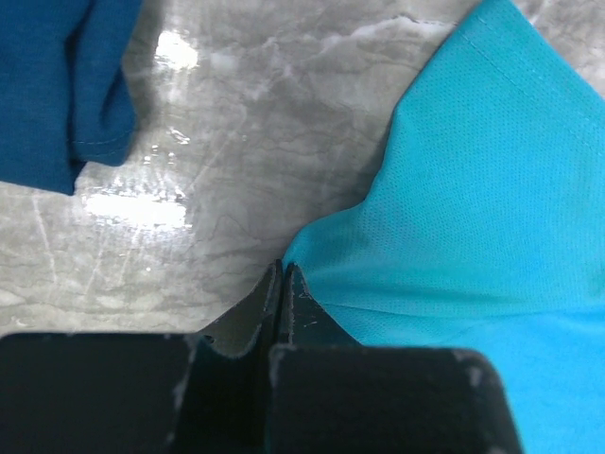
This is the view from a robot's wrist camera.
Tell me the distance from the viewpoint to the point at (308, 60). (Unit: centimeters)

I'd estimate 12.2 cm.

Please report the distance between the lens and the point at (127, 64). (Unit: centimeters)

That's 11.5 cm.

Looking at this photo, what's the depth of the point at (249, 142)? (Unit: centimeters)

13.1 cm from the camera.

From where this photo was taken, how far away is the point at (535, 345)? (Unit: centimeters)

Maybe 18.8 cm.

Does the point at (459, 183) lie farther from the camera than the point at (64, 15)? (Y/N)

Y.

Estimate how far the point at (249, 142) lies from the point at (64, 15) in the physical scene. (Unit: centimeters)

That's roughly 6.1 cm.

